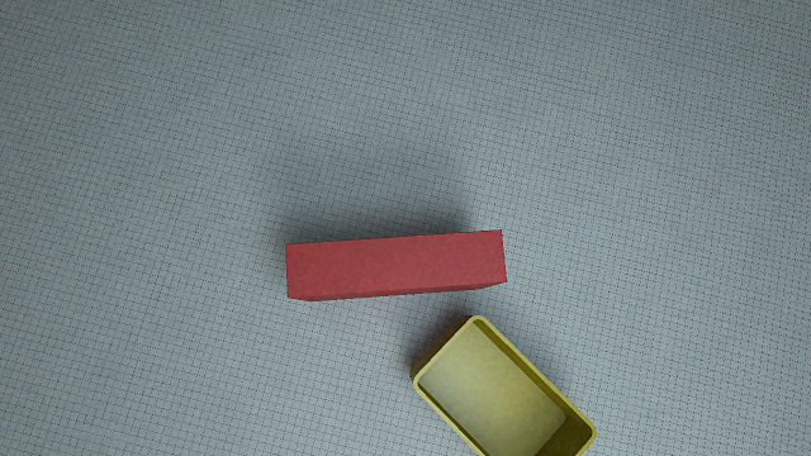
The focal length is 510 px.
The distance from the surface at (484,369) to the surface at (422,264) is 20 centimetres.
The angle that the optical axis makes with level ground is 80 deg.
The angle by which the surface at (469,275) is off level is 0 deg.
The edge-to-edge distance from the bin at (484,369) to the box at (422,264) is 3 centimetres.
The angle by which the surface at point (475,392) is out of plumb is 90 deg.
